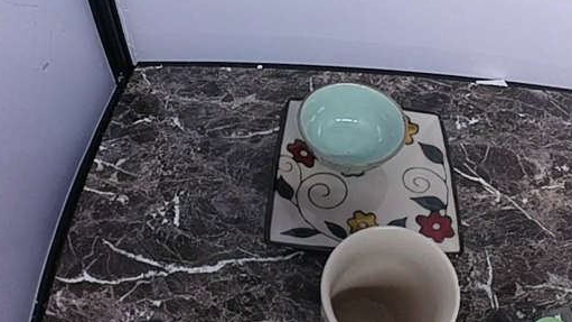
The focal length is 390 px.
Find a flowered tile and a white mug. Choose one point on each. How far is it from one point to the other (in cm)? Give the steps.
Flowered tile: pixel (319, 205), depth ≈ 41.3 cm
White mug: pixel (390, 281), depth ≈ 30.4 cm
Difference in the image plane ≈ 7.6 cm
Depth difference = 41.3 − 30.4 = 10.9 cm
Straight-line distance = √(difference in the image plane² + depth difference²) = √(7.6² + 10.9²) = 13.3 cm
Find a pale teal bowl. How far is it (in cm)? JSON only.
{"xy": [352, 126], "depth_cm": 44.8}
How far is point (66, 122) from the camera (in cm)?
43.8
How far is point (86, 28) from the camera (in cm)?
47.2
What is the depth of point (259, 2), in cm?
52.0
